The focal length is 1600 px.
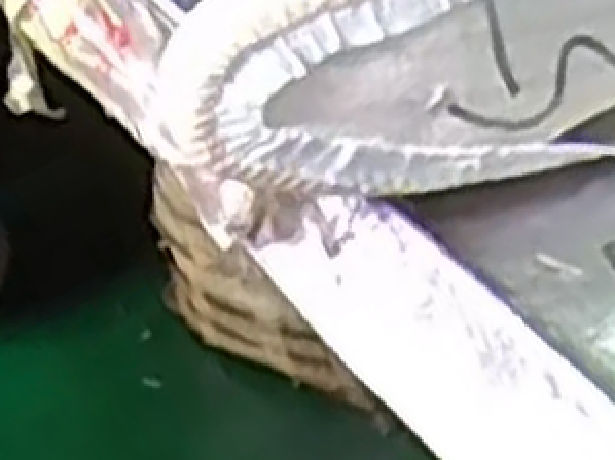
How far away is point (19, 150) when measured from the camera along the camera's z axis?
1368 millimetres

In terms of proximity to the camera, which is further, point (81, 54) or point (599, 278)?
point (81, 54)

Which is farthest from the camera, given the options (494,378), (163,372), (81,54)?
(163,372)

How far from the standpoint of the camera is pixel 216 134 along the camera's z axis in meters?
0.476

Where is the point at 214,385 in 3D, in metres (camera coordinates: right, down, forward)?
(-0.084, 0.142, 1.468)

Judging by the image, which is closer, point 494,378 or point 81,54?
point 494,378

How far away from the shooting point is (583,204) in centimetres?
50.7

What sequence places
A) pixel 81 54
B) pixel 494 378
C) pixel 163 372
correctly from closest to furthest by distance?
pixel 494 378 → pixel 81 54 → pixel 163 372

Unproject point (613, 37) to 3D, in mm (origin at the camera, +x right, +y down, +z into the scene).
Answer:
(95, -60, 491)

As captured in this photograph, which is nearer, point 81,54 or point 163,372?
point 81,54

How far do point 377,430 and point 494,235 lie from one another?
35.38 inches

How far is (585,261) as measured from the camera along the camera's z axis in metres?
0.483

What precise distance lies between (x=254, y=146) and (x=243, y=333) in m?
0.959

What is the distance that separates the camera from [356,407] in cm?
138.8

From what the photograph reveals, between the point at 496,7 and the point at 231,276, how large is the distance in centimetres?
94.9

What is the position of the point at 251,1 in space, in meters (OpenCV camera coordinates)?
(-0.016, -0.065, 0.457)

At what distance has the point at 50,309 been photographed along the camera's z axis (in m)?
1.517

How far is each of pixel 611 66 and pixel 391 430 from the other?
90.7 cm

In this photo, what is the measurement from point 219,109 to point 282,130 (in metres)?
0.020

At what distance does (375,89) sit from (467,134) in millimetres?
34

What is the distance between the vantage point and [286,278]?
535 millimetres

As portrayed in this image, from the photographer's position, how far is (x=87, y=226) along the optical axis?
4.905 ft

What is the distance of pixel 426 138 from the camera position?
48.4cm
